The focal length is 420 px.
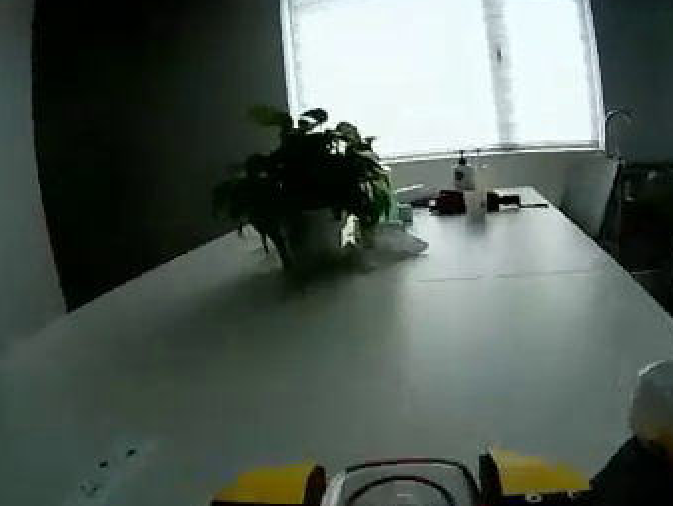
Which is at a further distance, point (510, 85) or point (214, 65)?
point (214, 65)

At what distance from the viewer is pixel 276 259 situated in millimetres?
1051

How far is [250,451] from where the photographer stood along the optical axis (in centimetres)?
34.8

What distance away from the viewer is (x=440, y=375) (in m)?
0.42

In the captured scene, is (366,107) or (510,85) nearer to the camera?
(510,85)

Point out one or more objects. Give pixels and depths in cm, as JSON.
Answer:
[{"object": "potted green plant", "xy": [300, 191], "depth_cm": 83.9}]

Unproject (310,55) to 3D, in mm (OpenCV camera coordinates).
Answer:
(-190, -1184, 2345)

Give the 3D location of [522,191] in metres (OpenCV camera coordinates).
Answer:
(0.759, -0.262, 1.607)

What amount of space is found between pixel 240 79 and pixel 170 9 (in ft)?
2.86

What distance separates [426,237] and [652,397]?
966mm

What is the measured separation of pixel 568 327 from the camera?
0.46 metres

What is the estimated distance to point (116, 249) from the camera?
9.618ft

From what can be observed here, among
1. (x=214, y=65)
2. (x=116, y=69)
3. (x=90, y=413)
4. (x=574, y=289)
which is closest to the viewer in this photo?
(x=90, y=413)

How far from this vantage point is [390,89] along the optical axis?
89.00 inches

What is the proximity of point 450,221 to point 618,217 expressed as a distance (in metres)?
1.10

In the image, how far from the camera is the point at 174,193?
106.13 inches

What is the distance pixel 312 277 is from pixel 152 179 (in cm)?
232.3

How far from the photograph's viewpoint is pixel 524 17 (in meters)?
1.91
